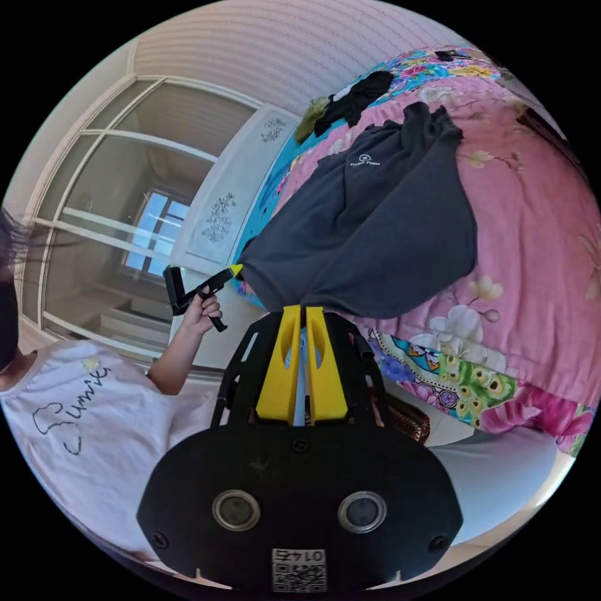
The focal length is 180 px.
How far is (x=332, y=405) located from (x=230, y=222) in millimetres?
1428

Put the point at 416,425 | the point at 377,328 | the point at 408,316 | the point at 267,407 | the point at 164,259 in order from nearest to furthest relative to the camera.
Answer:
the point at 267,407, the point at 408,316, the point at 377,328, the point at 416,425, the point at 164,259

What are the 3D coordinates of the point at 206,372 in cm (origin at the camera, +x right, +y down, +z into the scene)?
(-91.6, 64.4, 150.2)

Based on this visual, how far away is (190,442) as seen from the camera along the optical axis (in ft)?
0.14

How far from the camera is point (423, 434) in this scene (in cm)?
42.7

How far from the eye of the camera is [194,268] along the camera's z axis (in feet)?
3.78

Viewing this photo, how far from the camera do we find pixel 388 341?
0.805 ft

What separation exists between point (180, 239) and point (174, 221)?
1.212 feet

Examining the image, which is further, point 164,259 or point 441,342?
point 164,259

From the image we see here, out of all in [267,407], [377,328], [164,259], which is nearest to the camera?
[267,407]

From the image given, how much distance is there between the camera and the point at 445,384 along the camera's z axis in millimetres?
175

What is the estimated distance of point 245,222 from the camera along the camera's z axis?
1.24 m

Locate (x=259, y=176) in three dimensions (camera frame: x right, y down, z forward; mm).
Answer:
(-347, -1087, 1213)

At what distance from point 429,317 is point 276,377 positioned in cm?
20.8

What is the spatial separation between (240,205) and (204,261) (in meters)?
0.52

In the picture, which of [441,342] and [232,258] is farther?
[232,258]

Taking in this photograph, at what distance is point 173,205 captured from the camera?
117.7 cm

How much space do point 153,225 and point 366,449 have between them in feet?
6.12

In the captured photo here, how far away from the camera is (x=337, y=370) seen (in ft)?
0.24

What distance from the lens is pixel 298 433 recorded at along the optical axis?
1.84 inches

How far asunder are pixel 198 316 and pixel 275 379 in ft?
1.30

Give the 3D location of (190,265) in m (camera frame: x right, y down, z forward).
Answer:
(-0.823, -0.306, 1.133)
